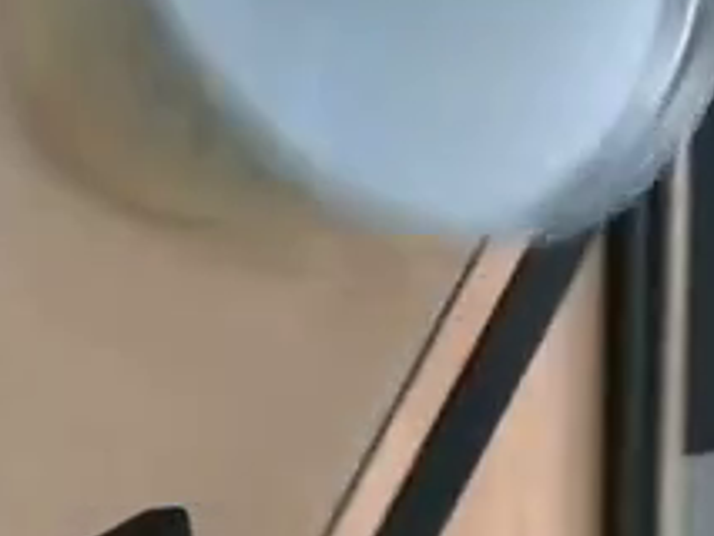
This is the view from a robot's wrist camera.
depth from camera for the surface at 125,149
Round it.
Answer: Approximately 20 centimeters.
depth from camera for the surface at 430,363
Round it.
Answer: Approximately 22 centimeters.
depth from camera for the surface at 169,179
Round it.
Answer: Approximately 20 centimeters.
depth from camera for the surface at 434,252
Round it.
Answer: Approximately 22 centimeters.
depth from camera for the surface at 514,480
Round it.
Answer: Approximately 40 centimeters.
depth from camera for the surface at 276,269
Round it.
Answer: Approximately 21 centimeters.
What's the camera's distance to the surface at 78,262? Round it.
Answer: Approximately 19 centimeters.
